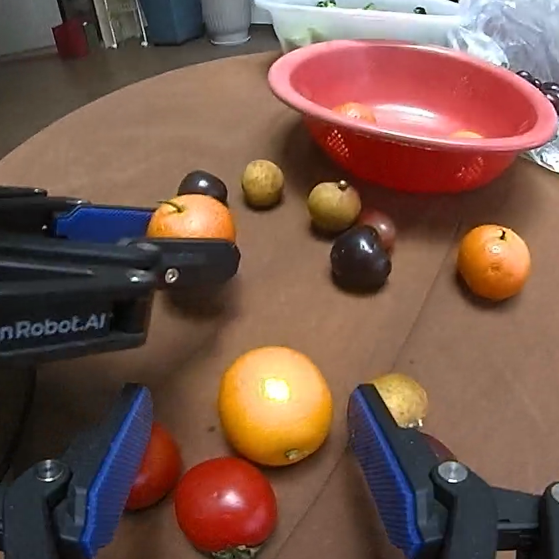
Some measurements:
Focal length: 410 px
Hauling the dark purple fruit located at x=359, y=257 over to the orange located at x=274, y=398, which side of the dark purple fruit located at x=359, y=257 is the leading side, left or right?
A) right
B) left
B) left
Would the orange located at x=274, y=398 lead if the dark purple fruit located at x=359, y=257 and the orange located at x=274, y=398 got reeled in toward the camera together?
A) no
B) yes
B) yes
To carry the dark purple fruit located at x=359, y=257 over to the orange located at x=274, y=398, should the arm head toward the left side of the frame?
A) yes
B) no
A) yes
